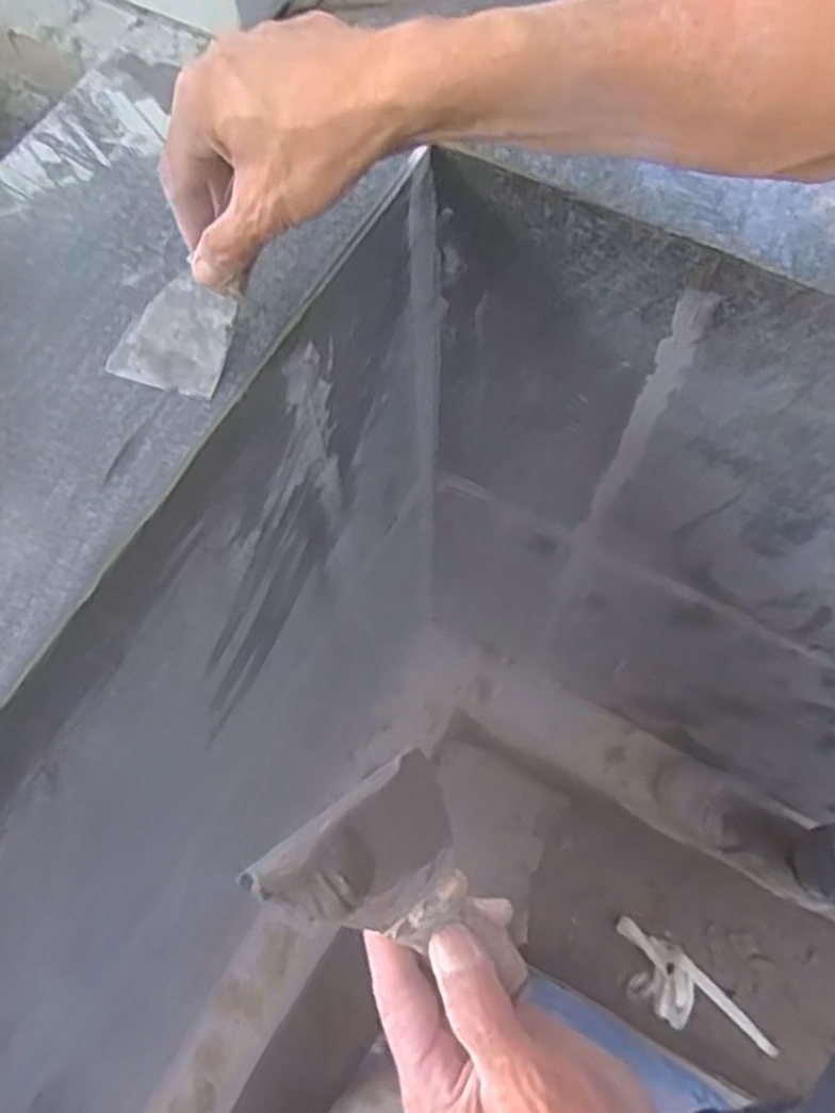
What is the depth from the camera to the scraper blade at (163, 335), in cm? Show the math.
Edges: (187, 270), (148, 386)
Actual span across the line of sight ~ 6.5 cm
Span in pixels = sqrt((187 - 148)**2 + (386 - 270)**2) = 122 px
Focal length ~ 850 px
Depth = focal length * actual span / span in pixels = 850 * 6.5 / 122 = 45.3 cm
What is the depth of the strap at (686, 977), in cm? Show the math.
Edges: (628, 917), (768, 1056)
Actual span across the line of sight ~ 32.1 cm
Span in pixels = sqrt((768 - 628)**2 + (1056 - 917)**2) = 197 px
Depth = focal length * actual span / span in pixels = 850 * 32.1 / 197 = 138.5 cm
